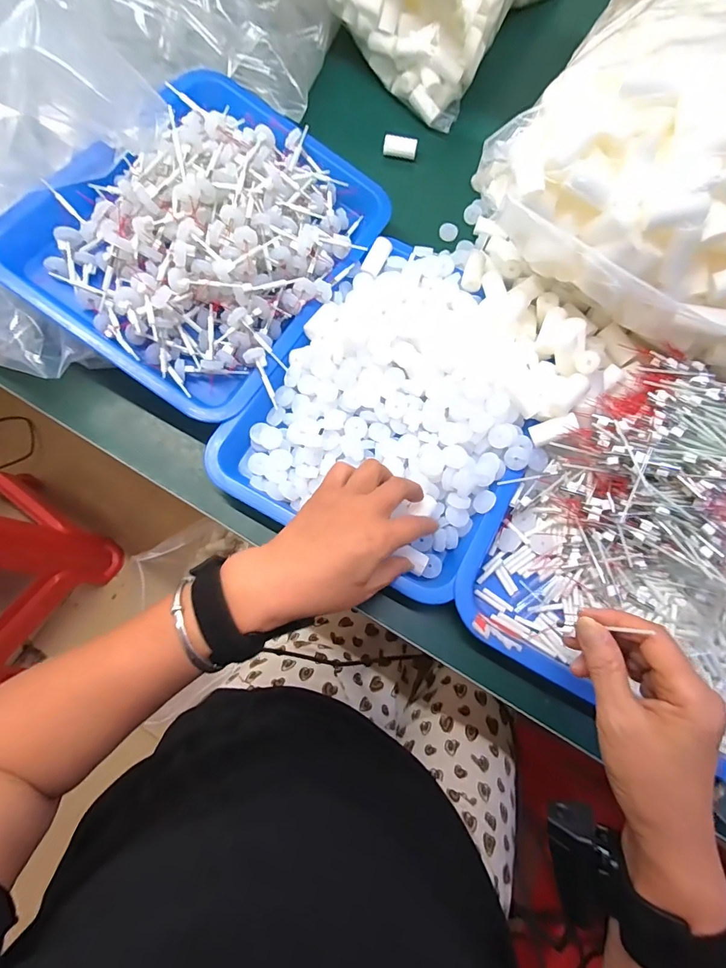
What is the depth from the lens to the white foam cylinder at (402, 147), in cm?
55.3
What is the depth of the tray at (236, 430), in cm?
41.4
